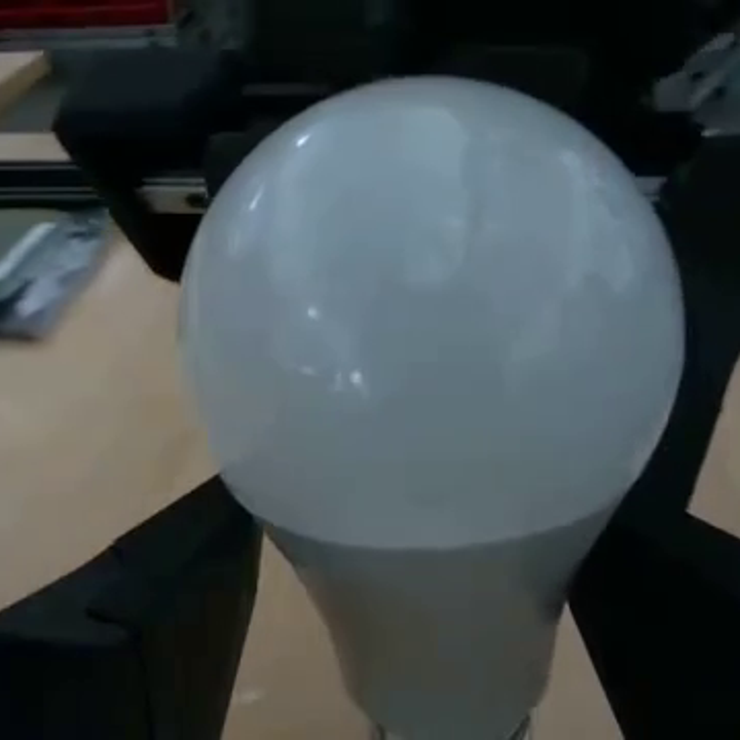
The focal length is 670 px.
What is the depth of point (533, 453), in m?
0.060
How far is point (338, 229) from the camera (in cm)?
6.1
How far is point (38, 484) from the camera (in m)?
0.321
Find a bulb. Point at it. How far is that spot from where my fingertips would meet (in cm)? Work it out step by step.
Where the fingertips would meet: pixel (405, 491), depth ≈ 11.0 cm
Bulb: pixel (432, 327), depth ≈ 5.9 cm
Forward = object depth − fingertip depth = 5.9 − 11.0 = -5.1 cm
Right of the fingertips ≈ -0.2 cm
Down from the fingertips ≈ -2.3 cm
Total distance = √(forward² + right² + down²) = √((-5.1)² + (-0.2)² + (-2.3)²) = 5.6 cm
